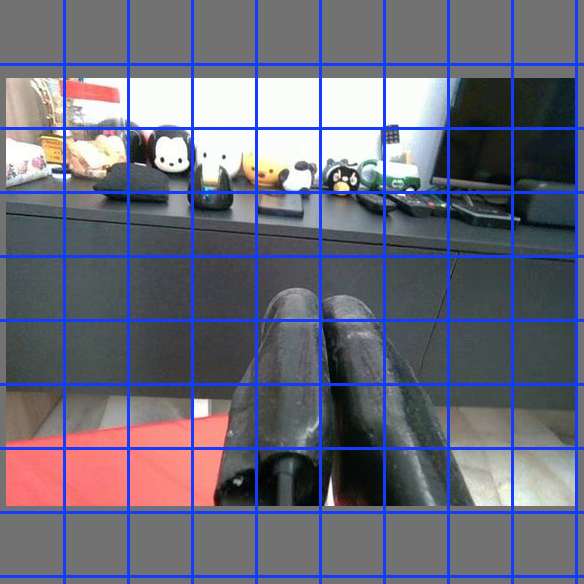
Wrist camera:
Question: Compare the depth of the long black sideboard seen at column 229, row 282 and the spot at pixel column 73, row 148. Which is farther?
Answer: the spot at pixel column 73, row 148

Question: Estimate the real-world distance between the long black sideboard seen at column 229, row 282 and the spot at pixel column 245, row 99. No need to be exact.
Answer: 467 millimeters

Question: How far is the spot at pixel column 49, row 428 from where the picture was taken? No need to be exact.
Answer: 804 millimeters

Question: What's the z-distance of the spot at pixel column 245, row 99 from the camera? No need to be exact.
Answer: 789 millimeters

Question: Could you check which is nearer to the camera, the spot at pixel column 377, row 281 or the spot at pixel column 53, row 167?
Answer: the spot at pixel column 377, row 281

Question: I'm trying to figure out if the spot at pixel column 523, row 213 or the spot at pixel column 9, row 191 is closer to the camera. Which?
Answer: the spot at pixel column 9, row 191

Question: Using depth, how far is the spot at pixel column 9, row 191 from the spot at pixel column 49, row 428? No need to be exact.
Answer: 544 millimeters

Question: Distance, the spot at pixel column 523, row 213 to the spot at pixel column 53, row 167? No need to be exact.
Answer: 944 millimeters

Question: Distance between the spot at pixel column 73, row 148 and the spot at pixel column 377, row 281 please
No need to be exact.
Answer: 594 millimeters

